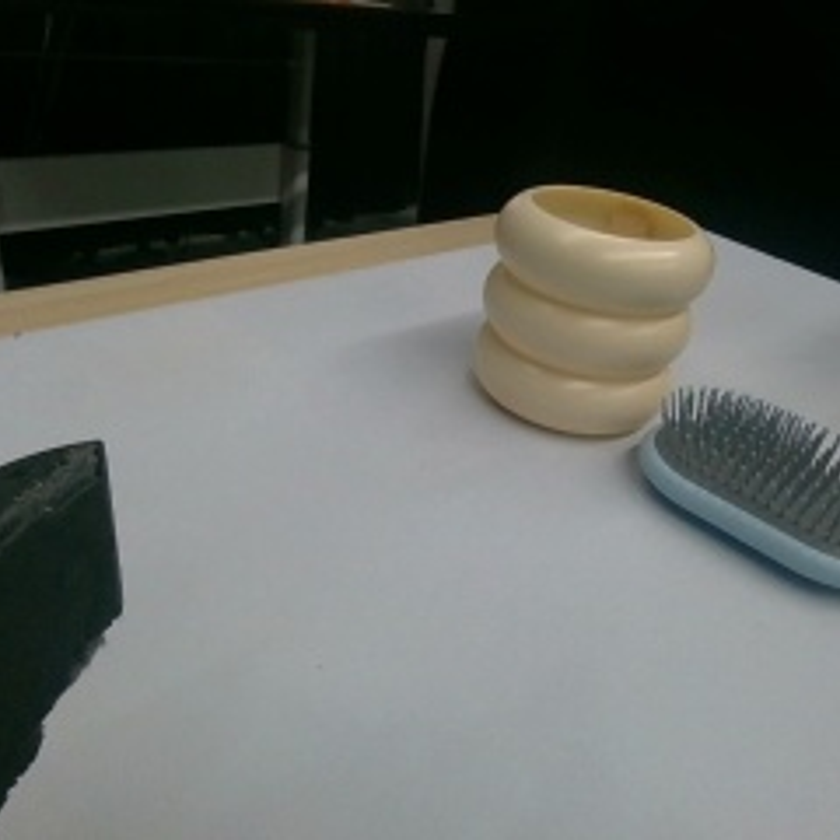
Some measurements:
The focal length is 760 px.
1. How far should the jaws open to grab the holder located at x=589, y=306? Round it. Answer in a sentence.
The holder located at x=589, y=306 measures 4 inches across.
